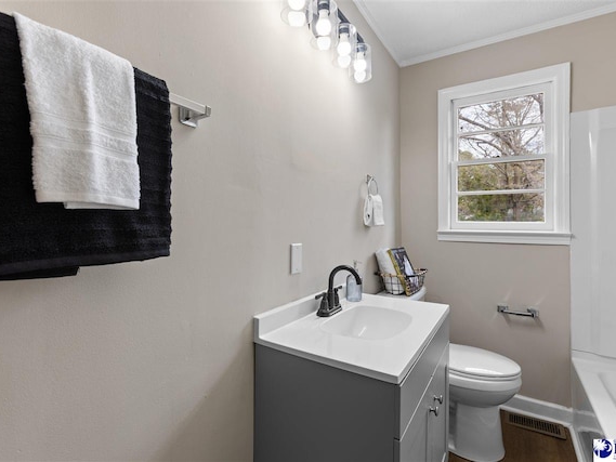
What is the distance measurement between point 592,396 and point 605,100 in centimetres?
161

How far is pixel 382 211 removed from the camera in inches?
78.6

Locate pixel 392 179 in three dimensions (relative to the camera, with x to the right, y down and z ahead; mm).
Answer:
(609, -374, 2307)

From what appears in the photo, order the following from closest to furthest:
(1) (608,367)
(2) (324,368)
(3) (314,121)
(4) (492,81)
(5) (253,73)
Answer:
(2) (324,368) < (5) (253,73) < (3) (314,121) < (1) (608,367) < (4) (492,81)

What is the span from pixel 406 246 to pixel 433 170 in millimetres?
592

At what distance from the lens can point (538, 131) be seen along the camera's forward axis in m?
2.05

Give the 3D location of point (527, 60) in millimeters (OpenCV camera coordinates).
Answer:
(1409, -1095, 2035)

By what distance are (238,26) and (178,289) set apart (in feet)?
2.74

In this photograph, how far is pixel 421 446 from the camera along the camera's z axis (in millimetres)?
1033

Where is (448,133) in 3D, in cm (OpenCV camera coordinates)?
(101, -70, 230)

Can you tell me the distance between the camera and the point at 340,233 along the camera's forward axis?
1610 mm

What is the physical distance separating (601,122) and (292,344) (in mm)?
2107

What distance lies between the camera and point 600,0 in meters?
1.76

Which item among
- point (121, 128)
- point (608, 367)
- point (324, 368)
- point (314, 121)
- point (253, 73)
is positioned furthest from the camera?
point (608, 367)

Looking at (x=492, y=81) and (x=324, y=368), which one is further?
(x=492, y=81)

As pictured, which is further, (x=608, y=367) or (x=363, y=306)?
(x=608, y=367)

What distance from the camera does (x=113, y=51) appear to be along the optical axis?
28.7 inches

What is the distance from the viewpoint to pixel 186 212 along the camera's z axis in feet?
2.89

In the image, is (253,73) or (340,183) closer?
(253,73)

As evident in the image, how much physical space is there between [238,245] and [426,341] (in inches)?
27.0

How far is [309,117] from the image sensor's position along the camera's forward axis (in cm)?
137

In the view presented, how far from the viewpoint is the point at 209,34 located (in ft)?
3.09

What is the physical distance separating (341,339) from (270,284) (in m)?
0.32
